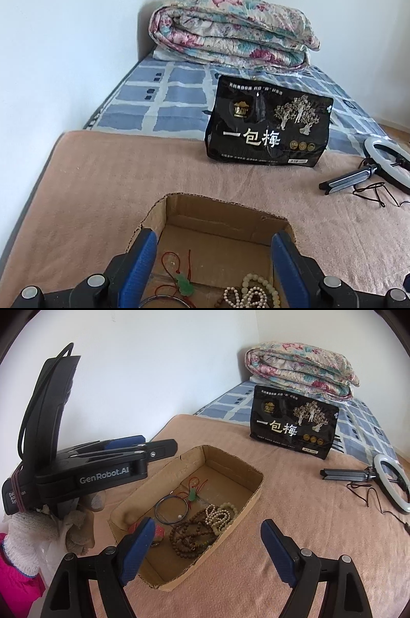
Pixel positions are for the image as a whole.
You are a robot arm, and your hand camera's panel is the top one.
Give me the width of the black snack bag @ 270,124, please.
(a) 3.3 centimetres
(b) 14.7 centimetres
(c) 30.9 centimetres
(d) 7.0 centimetres
=> (b)
camera to the black snack bag @ 270,124 distance pls
(a) 42.1 centimetres
(b) 92.4 centimetres
=> (a)
Tell me the distance between the camera and the folded floral quilt @ 231,31.
(a) 86.9 centimetres
(b) 8.3 centimetres
(c) 18.2 centimetres
(d) 39.7 centimetres
=> (a)
How far from the camera would you say the open cardboard box @ 222,213 is?
(a) 29.9 centimetres
(b) 44.5 centimetres
(c) 13.5 centimetres
(d) 20.1 centimetres
=> (a)
